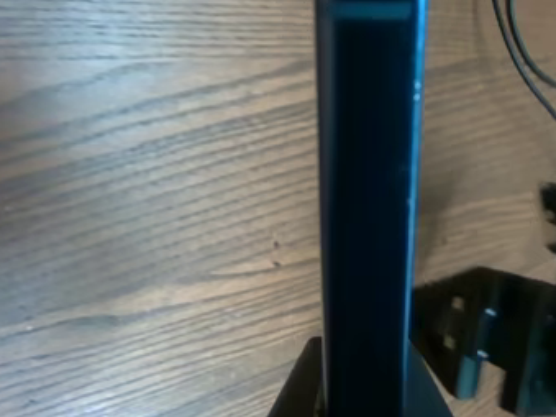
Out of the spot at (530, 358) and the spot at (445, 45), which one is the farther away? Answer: The spot at (445, 45)
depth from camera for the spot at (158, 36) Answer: About 29.0 centimetres
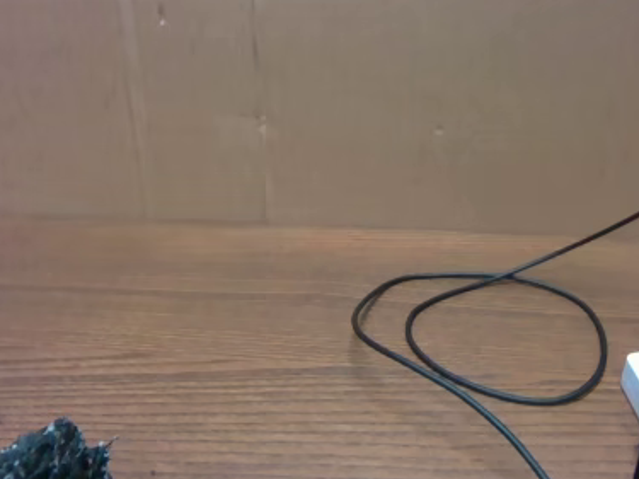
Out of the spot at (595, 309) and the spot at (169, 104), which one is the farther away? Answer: The spot at (169, 104)
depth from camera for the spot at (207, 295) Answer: About 51.4 centimetres
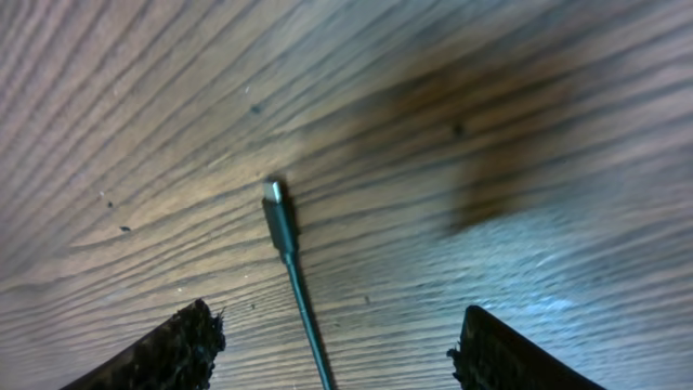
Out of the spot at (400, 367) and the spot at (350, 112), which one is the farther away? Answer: The spot at (400, 367)
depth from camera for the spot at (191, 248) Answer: About 15.5 centimetres
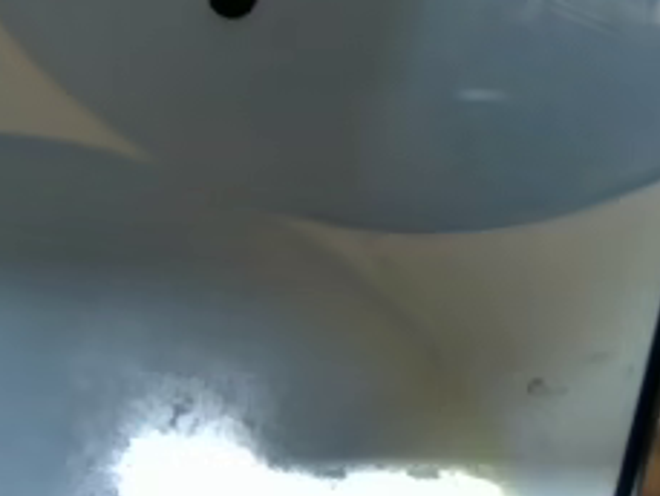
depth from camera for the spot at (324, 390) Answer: About 8.0 centimetres
